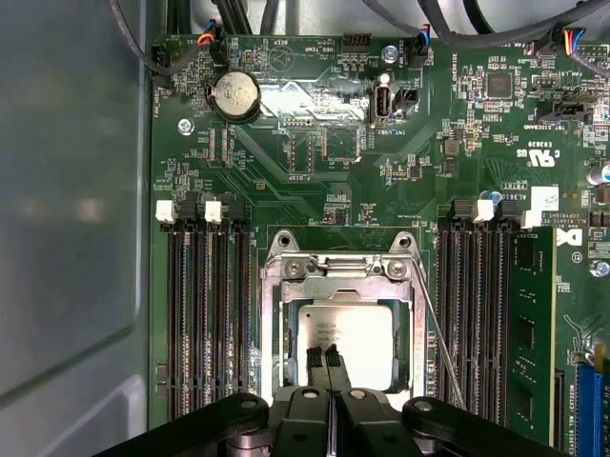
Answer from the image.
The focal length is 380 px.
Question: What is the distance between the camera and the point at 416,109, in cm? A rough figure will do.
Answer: The point at 416,109 sits about 18 centimetres away.

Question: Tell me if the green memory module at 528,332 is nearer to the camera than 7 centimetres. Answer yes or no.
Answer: No

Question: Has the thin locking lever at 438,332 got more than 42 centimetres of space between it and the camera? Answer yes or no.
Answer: No

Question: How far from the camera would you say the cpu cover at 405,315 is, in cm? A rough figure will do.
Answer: The cpu cover at 405,315 sits about 17 centimetres away.

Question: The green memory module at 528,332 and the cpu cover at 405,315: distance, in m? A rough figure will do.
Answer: Roughly 0.05 metres.

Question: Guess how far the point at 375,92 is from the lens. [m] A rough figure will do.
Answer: It's about 0.16 metres away.

